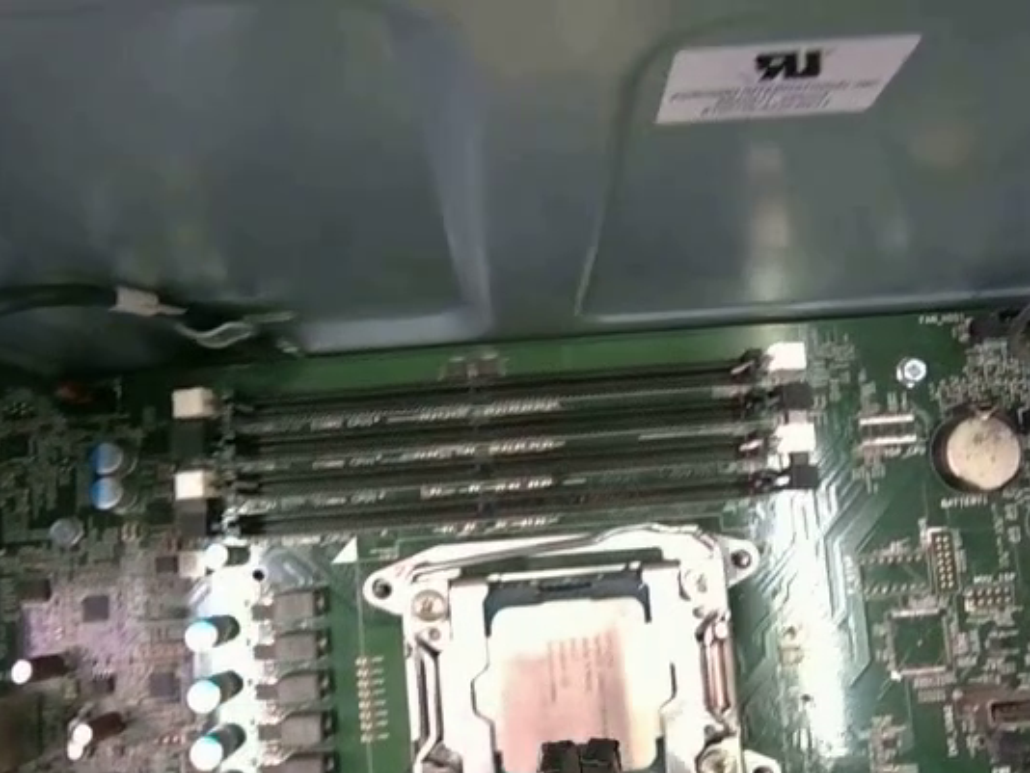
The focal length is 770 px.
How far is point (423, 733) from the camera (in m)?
0.194
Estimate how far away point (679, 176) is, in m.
0.125
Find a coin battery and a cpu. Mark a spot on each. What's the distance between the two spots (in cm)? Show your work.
Coin battery: pixel (976, 448), depth ≈ 20.2 cm
Cpu: pixel (562, 677), depth ≈ 19.2 cm
Offset in the image plane ≈ 12.5 cm
Depth offset = 20.2 - 19.2 = 1.0 cm
Total distance = √(offset in the image plane² + depth offset²) = √(12.5² + 1.0²) = 12.5 cm
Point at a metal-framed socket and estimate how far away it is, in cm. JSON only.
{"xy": [423, 666], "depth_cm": 19.6}
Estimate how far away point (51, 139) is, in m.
0.105
